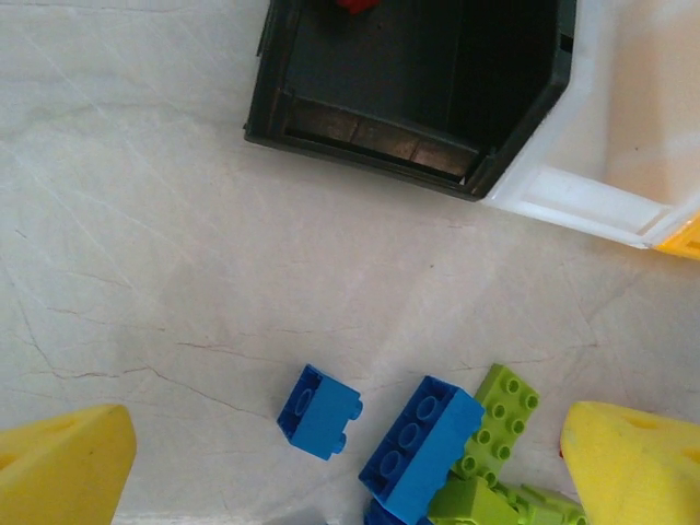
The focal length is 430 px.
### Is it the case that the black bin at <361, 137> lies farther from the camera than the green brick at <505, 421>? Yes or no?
No.

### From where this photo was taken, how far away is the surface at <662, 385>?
29 centimetres.

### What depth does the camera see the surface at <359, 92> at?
23 centimetres.

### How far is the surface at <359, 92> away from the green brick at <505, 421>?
20 centimetres.

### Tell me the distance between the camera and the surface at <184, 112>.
20 centimetres.

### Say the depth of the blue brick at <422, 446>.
20 centimetres.

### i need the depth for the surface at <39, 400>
17 centimetres.

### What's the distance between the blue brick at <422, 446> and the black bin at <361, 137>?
14 centimetres.

